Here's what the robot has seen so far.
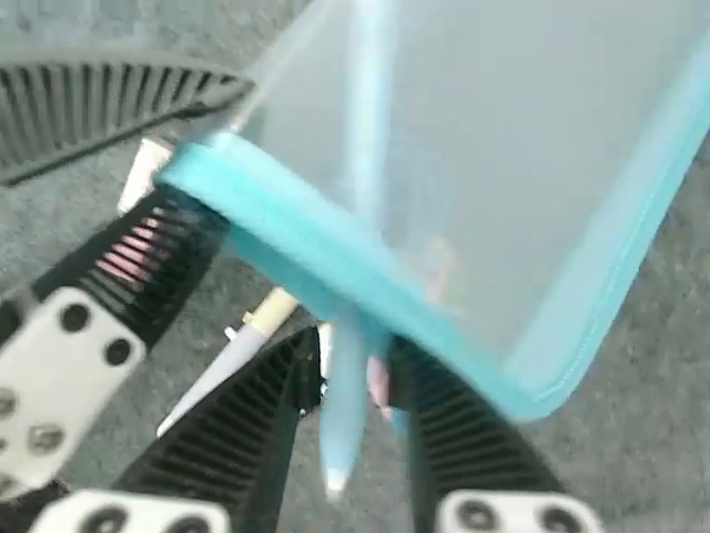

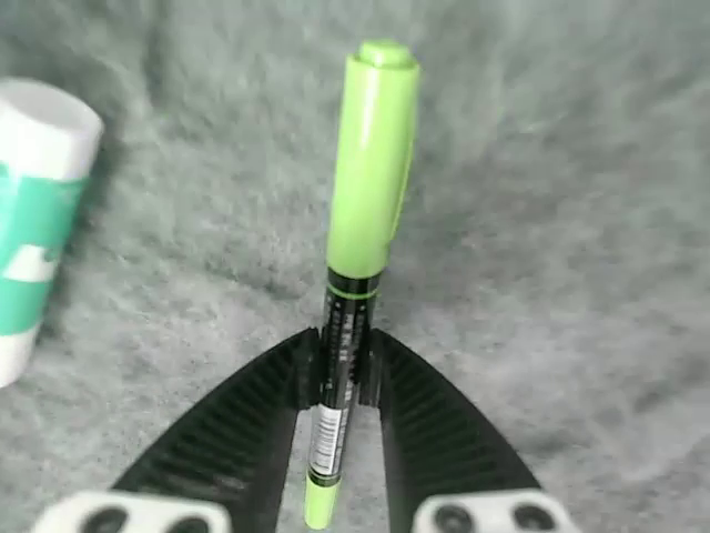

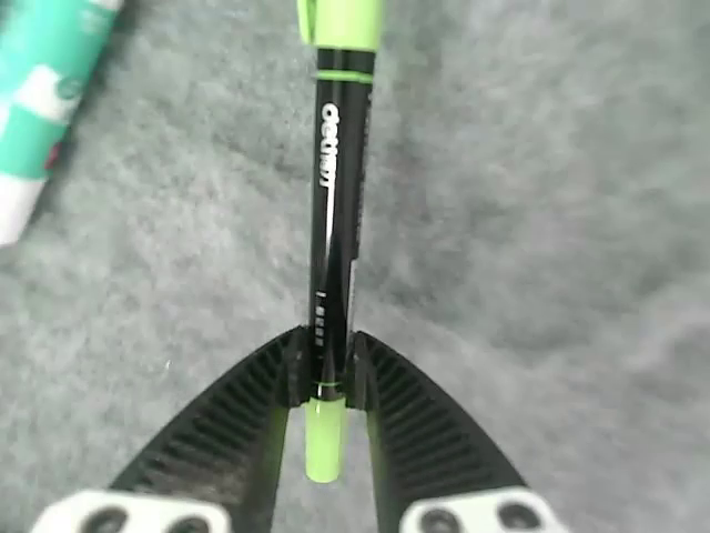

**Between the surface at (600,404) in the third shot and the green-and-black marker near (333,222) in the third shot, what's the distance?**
The distance is about 4.5 in.

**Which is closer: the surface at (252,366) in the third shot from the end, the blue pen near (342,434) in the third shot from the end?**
The surface at (252,366) in the third shot from the end is closer.

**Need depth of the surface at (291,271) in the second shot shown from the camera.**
5.1 in, roughly.

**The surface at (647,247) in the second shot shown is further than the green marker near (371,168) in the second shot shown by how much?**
Around 1.1 in, I think.

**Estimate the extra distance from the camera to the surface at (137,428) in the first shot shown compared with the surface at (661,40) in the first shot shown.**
Looks like 1.9 in.

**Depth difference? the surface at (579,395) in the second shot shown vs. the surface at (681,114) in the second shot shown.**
1.5 in more distance.

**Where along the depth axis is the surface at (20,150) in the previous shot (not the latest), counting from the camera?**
Around 4.1 in.

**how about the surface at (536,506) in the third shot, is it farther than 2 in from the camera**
yes

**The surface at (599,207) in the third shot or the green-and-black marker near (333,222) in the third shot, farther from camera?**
The surface at (599,207) in the third shot is more distant.

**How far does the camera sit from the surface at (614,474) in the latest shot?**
6.9 in from the camera.

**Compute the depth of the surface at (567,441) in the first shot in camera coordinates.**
Estimated at 9.8 in.

